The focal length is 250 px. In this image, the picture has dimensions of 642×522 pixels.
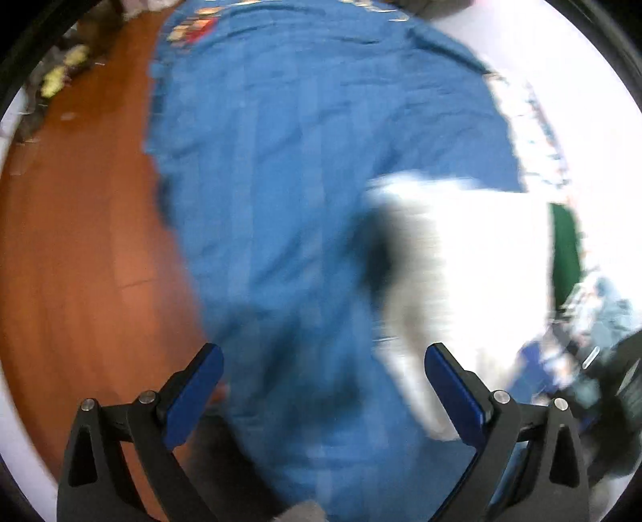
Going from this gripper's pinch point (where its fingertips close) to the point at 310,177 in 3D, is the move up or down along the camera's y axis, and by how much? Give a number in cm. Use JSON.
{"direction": "up", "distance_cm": 13.2}

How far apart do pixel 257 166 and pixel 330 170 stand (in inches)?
3.02

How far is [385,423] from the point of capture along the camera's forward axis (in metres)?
0.243

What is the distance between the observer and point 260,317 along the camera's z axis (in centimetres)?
21.3

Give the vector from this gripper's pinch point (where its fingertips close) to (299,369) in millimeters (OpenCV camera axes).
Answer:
(-22, 55, 90)

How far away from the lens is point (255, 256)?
0.708 feet

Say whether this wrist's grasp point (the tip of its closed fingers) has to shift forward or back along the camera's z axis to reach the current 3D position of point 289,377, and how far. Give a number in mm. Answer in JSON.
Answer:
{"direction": "forward", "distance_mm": 87}

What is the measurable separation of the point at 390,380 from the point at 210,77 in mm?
418

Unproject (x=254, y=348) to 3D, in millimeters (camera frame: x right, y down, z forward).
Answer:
(-62, 67, 209)

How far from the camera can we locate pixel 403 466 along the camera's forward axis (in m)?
0.247

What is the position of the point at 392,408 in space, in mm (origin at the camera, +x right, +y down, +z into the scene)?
(80, 155, 246)

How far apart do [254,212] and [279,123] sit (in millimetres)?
107

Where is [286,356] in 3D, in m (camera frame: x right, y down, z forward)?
(-0.033, 0.076, 0.217)

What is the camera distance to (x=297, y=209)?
0.743ft

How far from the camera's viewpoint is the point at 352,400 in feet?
0.766

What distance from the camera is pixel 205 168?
0.691ft

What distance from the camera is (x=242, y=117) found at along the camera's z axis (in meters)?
0.213

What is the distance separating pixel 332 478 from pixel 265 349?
7.56 inches

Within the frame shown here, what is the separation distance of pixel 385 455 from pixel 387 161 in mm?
366

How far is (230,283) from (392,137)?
26.5 centimetres

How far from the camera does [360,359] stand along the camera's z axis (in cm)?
23.8

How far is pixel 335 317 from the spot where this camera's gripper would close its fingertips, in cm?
10.3
